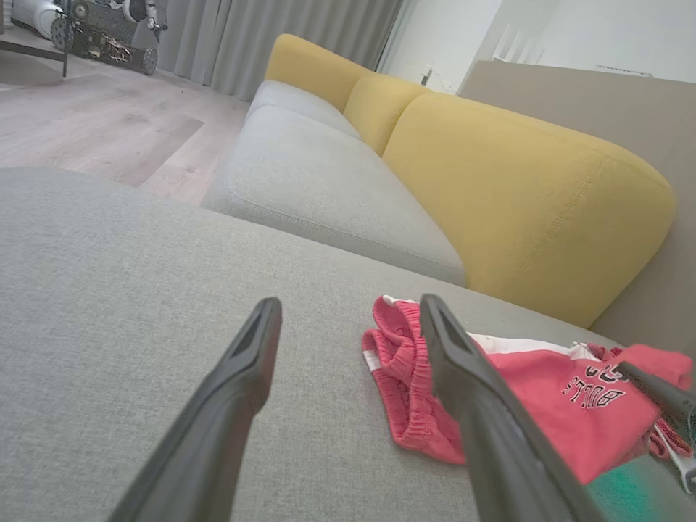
Which of these two is further from the camera: pixel (109, 386), pixel (506, 440)?
Pixel (109, 386).
Which of these two is further from the camera: pixel (348, 492), pixel (576, 281)?
Pixel (576, 281).
Which of these two is further from the camera: pixel (251, 31), pixel (549, 168)?
Pixel (251, 31).
Measure the straight-line distance from pixel (109, 386) to pixel (348, 492). [millimeters]
153 mm.
Any idea how far pixel (549, 168) is from pixel (506, 440) in millimeters?
792 mm.
Could you estimate how far pixel (280, 57) is from the camera in millimeters?
2637 mm.
Work out how far pixel (576, 281) is from pixel (280, 57). [millimeters]
2626 mm.
